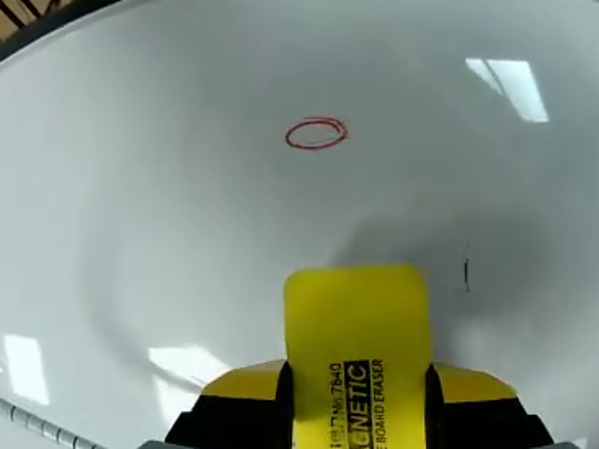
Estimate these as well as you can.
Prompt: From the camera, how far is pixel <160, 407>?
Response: Pixel <160, 407> has a depth from the camera of 16.7 cm.

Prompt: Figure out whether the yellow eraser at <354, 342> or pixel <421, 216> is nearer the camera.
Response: Between the yellow eraser at <354, 342> and pixel <421, 216>, the nearer to the camera turns out to be the yellow eraser at <354, 342>.

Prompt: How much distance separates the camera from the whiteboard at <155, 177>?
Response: In this image, the depth of the whiteboard at <155, 177> is roughly 19.0 cm.

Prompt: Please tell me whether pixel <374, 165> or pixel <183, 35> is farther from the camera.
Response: Looking at pixel <374, 165> and pixel <183, 35>, the one further back is pixel <183, 35>.

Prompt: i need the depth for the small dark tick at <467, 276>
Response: The z-distance from the camera to the small dark tick at <467, 276> is 16.1 cm.

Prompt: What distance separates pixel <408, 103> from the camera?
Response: Pixel <408, 103> appears at a camera distance of 18.0 cm.

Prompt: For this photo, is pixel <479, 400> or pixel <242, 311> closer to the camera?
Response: Of pixel <479, 400> and pixel <242, 311>, the camera is closer to pixel <479, 400>.

